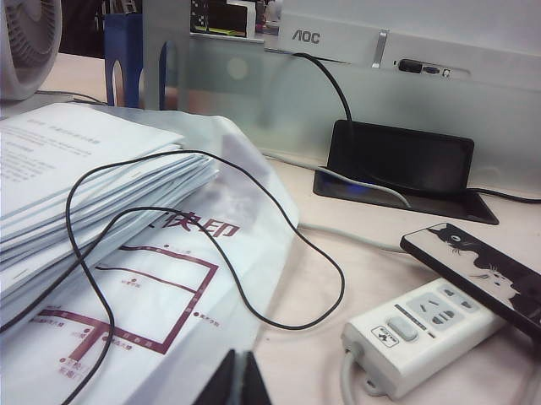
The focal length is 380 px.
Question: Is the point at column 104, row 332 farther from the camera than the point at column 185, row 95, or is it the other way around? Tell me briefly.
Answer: The point at column 185, row 95 is more distant.

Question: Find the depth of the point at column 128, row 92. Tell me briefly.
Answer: 531 mm.

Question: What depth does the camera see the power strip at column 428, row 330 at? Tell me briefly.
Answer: 292 mm from the camera.

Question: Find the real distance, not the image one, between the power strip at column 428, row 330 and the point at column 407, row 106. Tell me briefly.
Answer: It comes to 436 mm.

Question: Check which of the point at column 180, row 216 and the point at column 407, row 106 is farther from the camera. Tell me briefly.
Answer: That would be the point at column 407, row 106.

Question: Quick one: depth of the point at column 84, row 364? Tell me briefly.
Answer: Maybe 241 mm.

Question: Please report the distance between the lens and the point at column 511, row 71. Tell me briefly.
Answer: Looks like 705 mm.

